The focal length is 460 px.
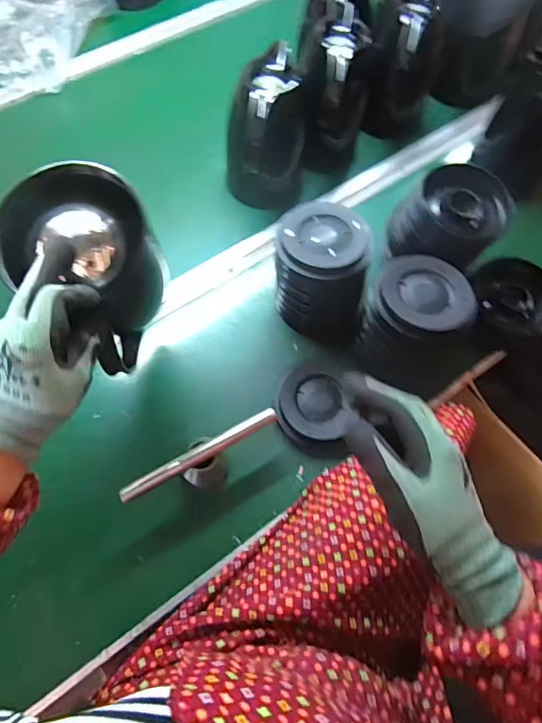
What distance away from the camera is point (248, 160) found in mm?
650

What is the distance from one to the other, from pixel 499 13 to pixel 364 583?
2.857 feet

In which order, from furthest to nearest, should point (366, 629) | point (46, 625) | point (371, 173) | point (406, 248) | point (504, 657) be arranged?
point (371, 173)
point (406, 248)
point (46, 625)
point (366, 629)
point (504, 657)

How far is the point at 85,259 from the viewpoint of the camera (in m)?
0.404

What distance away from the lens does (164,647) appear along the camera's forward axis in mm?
427

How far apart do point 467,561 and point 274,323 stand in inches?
16.71

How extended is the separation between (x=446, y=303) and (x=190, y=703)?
46.7 cm

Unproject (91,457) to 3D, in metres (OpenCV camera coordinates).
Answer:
(-0.238, 0.126, 0.603)

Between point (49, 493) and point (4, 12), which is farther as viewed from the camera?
point (4, 12)

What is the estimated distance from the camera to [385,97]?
784 mm

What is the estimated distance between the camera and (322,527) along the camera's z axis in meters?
0.486

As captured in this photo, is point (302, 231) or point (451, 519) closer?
point (451, 519)

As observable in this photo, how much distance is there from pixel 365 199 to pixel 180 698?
2.394 ft

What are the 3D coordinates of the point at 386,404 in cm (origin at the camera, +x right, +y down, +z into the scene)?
(9.0, 3.3, 36.7)

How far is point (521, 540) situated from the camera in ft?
2.194

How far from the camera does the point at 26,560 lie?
21.01 inches

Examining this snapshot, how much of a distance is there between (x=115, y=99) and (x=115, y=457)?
71.0 cm

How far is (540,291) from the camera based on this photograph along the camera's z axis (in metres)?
0.655

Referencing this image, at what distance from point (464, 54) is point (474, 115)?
3.95 inches

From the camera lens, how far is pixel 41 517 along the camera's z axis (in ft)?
1.816

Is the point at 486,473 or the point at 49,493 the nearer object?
the point at 49,493

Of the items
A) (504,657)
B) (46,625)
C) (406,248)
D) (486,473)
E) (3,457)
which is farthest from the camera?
(486,473)

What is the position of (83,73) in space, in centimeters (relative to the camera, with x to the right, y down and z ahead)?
(-36.0, -55.0, 85.0)
